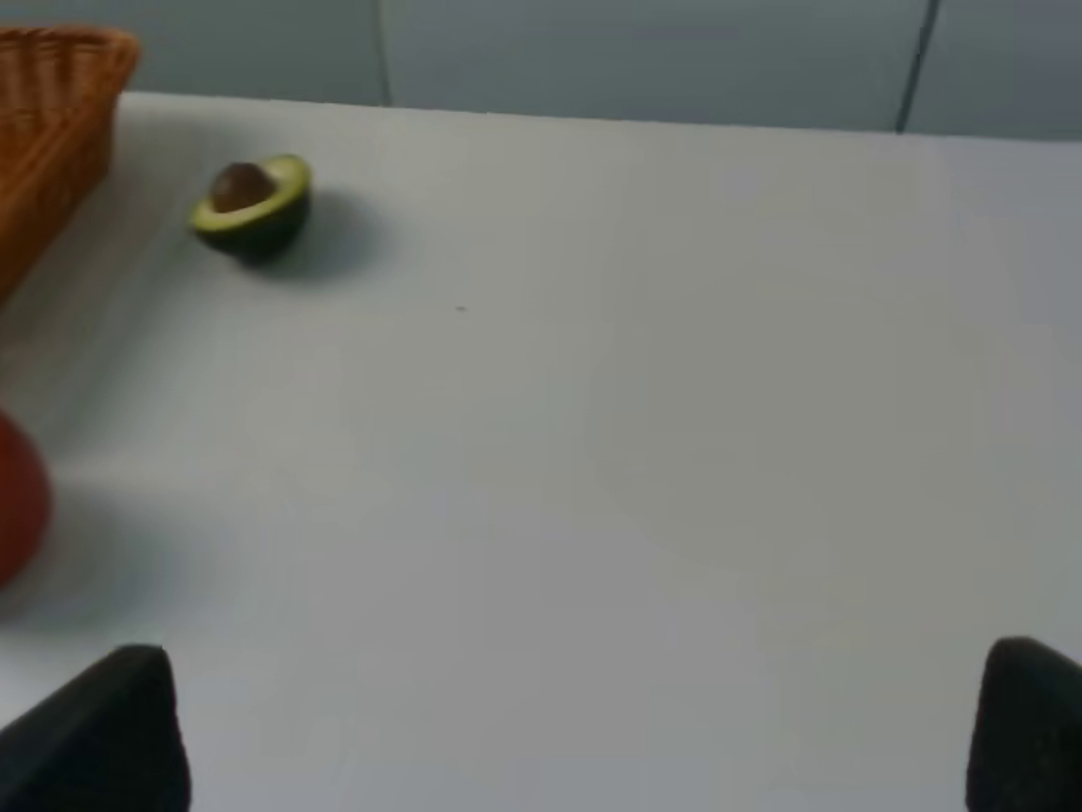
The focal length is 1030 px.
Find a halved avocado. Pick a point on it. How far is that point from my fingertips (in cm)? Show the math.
Where the fingertips would meet: pixel (565, 664), depth ≈ 12.0 cm
Halved avocado: pixel (257, 232), depth ≈ 54.8 cm
Ahead = object depth - fingertip depth = 54.8 - 12.0 = 42.8 cm
Right of the fingertips ≈ -15.4 cm
Down from the fingertips ≈ -12.3 cm
Total distance = √(ahead² + right² + down²) = √(42.8² + (-15.4)² + (-12.3)²) = 47.1 cm
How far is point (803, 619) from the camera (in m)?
0.42
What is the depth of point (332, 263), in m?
0.56
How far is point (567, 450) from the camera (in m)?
0.47
